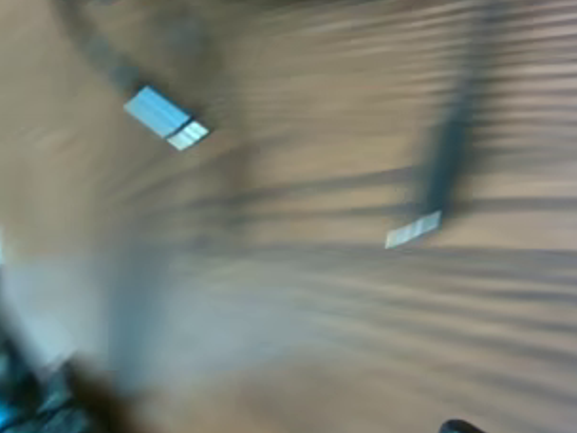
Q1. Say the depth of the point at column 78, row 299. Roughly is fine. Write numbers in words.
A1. forty-six centimetres

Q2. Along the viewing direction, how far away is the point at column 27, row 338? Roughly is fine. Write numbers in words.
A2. sixty-five centimetres

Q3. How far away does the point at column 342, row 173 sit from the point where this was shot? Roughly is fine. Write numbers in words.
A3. twenty centimetres

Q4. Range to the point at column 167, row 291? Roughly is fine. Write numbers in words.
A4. thirty-two centimetres

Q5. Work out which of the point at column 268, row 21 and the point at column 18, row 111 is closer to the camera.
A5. the point at column 268, row 21

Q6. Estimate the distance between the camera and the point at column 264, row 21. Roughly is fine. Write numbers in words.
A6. twenty-three centimetres

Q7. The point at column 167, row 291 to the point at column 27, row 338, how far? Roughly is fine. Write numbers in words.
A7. forty-one centimetres

